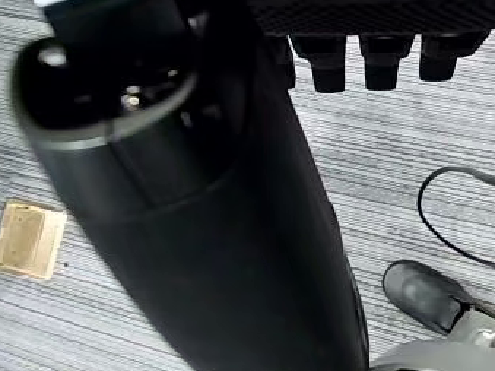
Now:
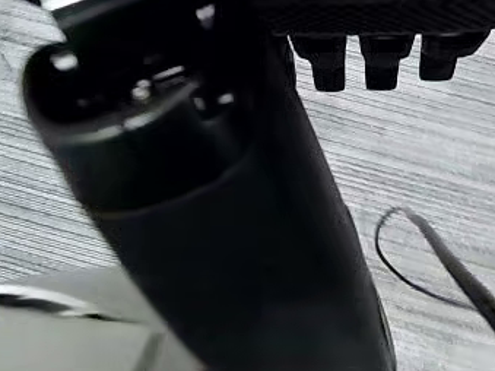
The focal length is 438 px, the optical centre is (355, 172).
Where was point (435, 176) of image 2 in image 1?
[474, 144]
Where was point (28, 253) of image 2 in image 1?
hidden
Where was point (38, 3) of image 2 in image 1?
on the gripper
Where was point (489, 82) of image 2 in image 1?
out of view
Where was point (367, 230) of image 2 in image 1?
[406, 202]
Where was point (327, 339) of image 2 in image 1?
on the gripper
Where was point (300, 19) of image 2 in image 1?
on the gripper
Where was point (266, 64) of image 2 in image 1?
on the gripper
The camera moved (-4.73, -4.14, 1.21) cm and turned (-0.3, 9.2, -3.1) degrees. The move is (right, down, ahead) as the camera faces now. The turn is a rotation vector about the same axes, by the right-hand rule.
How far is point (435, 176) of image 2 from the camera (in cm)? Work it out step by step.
Match in image 1: (474, 144)
Lens distortion: small
Without the rotation = (474, 144) rotated by (0.3, -9.2, 3.1) degrees = (402, 147)
Parallax in x = 402 - 435 = -33 px
Pixels from centre = 402 - 355 = 47 px
Depth = (focal length · move right - pixels from centre · move ahead) / parallax = (438 · (-4.73) - 47 · 1.21) / (-33) = (-2071.74 - 56.87) / (-33) = -2128.61 / (-33) = 64.5 cm
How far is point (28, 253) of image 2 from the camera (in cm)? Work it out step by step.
Match in image 1: hidden, so can't triangulate
Depth ≈ 63.1 cm
